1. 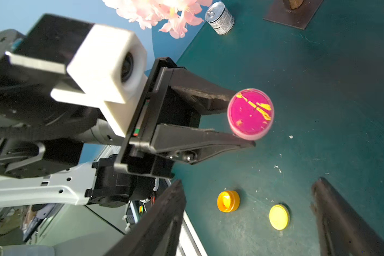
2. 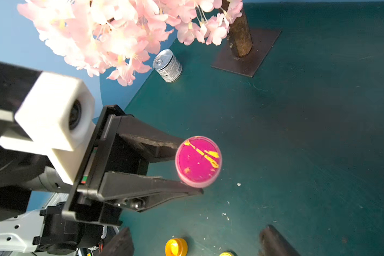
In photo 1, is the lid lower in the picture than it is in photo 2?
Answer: no
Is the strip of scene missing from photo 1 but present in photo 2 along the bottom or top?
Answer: top
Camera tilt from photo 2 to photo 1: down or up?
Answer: down
